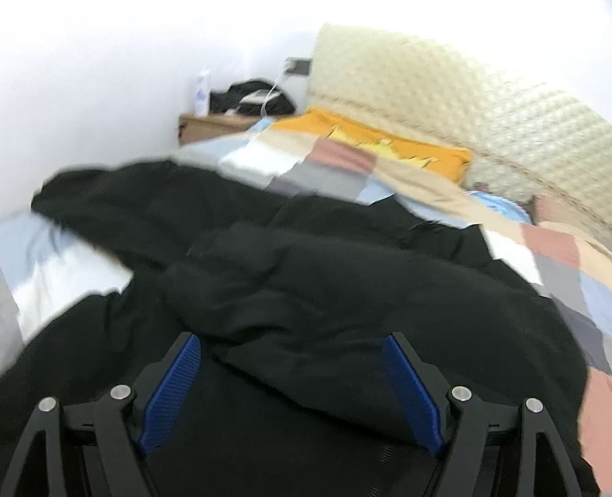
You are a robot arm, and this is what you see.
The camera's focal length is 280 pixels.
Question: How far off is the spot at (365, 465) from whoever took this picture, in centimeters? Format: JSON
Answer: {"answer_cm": 13.8}

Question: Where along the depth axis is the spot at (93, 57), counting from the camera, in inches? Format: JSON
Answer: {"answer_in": 24.6}

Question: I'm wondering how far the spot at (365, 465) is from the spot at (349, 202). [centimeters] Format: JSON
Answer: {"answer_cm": 35.0}

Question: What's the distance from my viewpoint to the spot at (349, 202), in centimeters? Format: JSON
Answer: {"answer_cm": 41.8}

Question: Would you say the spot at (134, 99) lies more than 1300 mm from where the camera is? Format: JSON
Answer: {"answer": false}

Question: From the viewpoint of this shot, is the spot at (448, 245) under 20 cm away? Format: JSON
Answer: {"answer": false}

